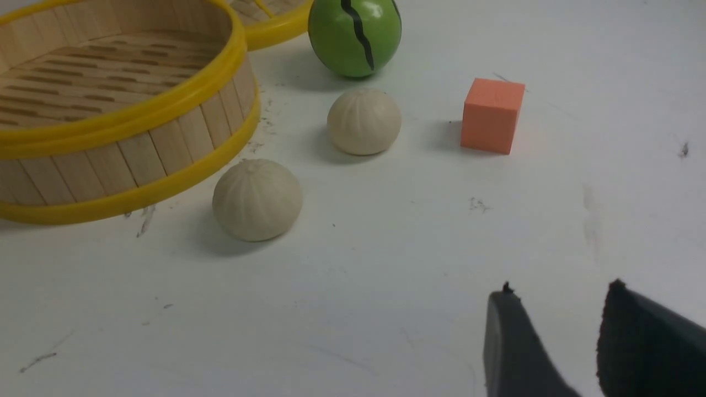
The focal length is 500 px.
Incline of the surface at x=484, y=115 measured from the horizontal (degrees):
88°
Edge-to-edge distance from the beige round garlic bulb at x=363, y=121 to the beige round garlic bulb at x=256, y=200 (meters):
0.057 meters
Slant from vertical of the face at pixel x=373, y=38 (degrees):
2°
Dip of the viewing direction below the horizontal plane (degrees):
44°
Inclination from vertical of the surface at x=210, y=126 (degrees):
4°
